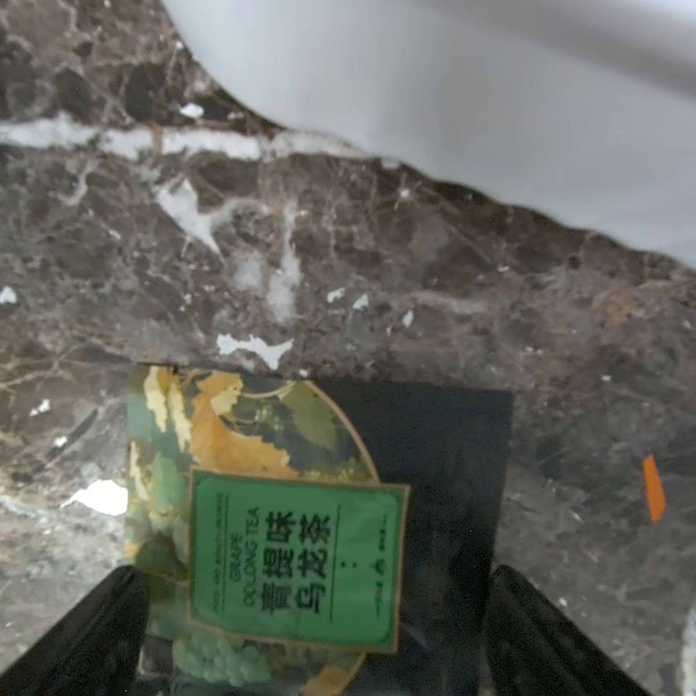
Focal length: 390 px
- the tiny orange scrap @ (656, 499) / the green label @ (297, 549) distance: 3.5in.
